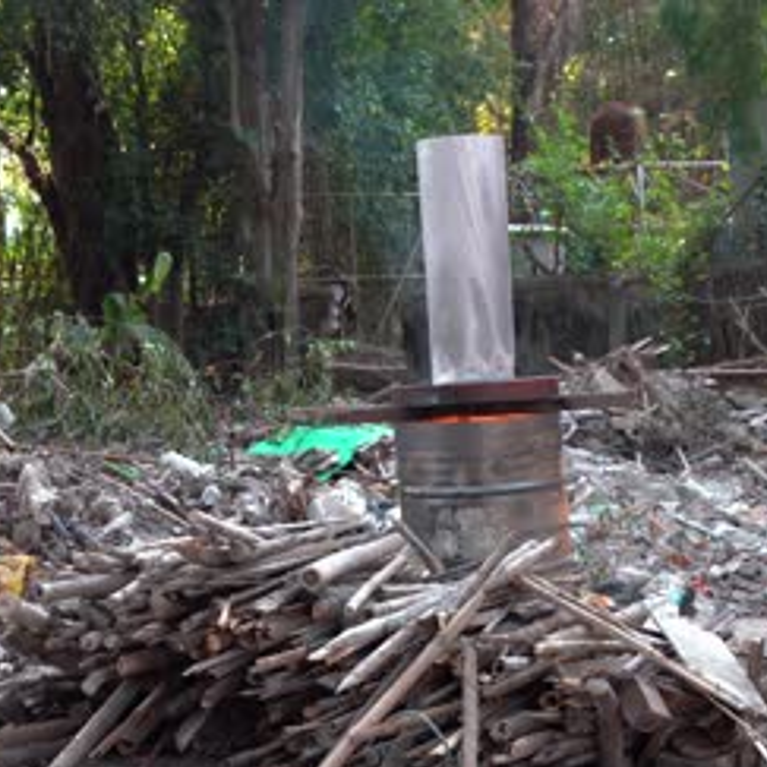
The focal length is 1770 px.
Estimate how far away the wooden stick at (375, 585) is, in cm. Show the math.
Edges: (342, 616), (410, 548)
Physical span ≈ 28.3 cm
Apparent span = √((410 - 342)² + (616 - 548)²) = 96 px
Distance = focal length · physical span / apparent span = 1770 · 28.3 / 96 = 521.8 cm
